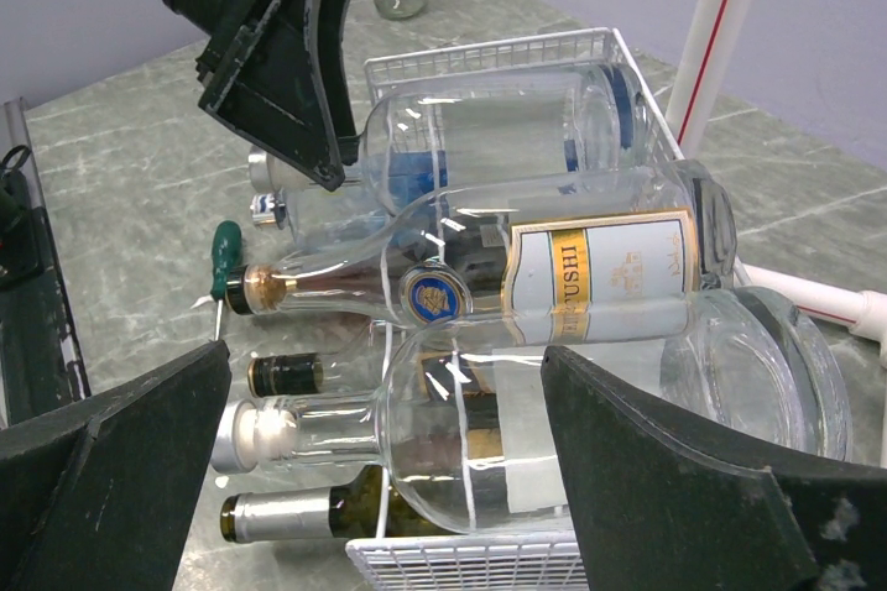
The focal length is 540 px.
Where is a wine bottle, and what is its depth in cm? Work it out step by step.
Location: (723, 350)
Endpoints: (517, 316), (541, 525)
Apparent size = √((541 − 517)² + (525 − 316)²) = 210 px
Real size ≈ 8.6 cm
Depth = focal length × real size ÷ apparent size = 540 × 8.6 ÷ 210 = 22.1 cm
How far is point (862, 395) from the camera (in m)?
0.370
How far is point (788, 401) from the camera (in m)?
0.184
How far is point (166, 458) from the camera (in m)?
0.113
